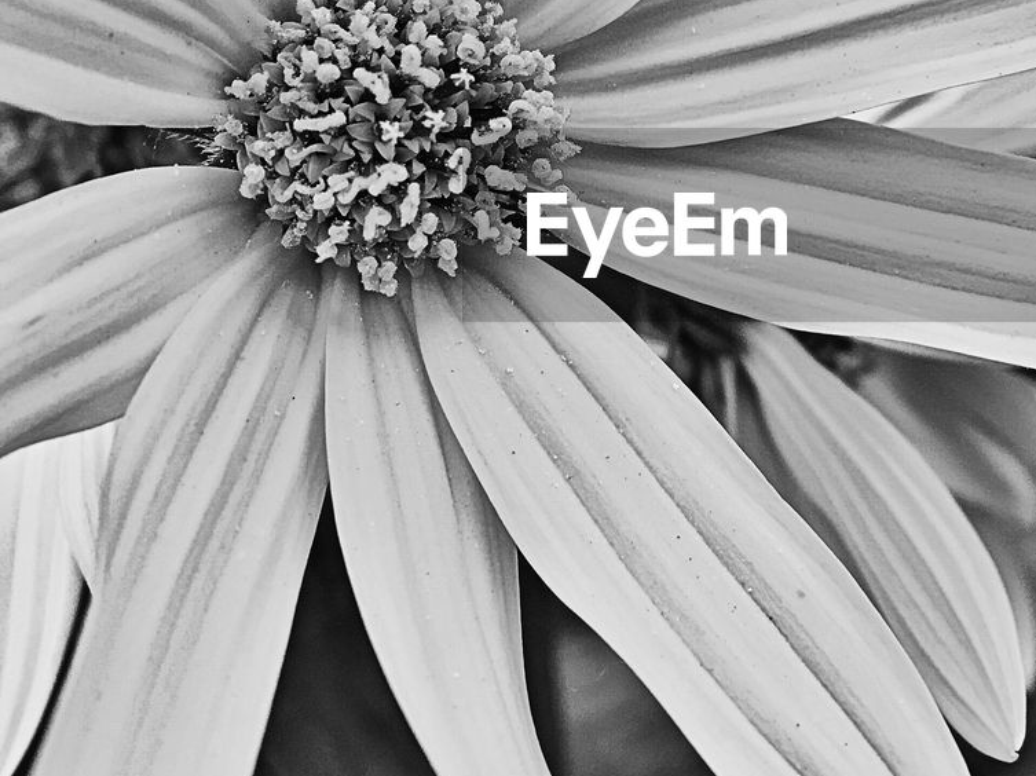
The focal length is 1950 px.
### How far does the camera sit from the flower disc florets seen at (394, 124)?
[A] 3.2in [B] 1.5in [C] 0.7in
A

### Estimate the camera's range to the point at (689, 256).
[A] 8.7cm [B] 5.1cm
A

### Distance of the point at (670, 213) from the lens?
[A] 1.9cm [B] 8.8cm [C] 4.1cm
B

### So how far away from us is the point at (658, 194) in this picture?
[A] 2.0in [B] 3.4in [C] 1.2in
B

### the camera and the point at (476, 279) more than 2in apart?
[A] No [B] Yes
B

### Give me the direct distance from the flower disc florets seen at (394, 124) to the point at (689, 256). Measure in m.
0.015m.

